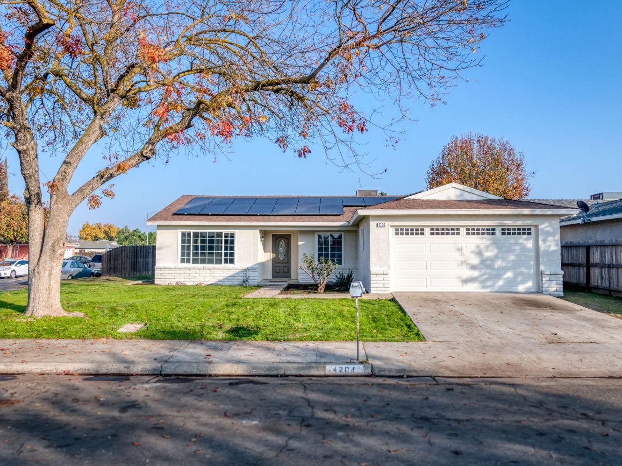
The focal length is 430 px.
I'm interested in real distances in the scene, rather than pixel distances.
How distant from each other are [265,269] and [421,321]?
11.0 m

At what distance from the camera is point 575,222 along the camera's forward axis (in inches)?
693

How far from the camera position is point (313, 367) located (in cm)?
638

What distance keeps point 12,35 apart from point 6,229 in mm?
33149

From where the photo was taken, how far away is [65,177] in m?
9.60

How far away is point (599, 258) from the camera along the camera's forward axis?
46.3 feet

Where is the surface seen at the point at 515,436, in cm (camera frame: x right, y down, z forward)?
(193, 192, 401)

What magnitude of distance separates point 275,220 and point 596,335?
12856 millimetres

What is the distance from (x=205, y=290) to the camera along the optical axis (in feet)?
51.0

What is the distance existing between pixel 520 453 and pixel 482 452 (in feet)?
1.06

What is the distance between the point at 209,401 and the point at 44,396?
2.06 metres

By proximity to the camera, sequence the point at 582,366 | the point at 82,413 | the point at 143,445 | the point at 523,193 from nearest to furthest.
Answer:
the point at 143,445 < the point at 82,413 < the point at 582,366 < the point at 523,193

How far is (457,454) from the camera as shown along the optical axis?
3636 millimetres

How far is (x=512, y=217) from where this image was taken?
44.5 ft

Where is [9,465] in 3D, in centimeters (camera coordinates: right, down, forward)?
(-241, 186, 347)

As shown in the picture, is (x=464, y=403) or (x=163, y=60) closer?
(x=464, y=403)

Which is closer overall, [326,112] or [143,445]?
[143,445]

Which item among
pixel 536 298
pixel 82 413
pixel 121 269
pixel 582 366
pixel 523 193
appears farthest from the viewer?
pixel 523 193

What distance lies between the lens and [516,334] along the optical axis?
8.47m

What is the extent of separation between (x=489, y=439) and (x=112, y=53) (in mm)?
9991

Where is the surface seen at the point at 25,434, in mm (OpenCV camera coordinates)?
(-2713, 1910, 4113)

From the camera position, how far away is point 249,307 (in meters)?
10.9

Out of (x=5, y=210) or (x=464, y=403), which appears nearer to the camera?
(x=464, y=403)
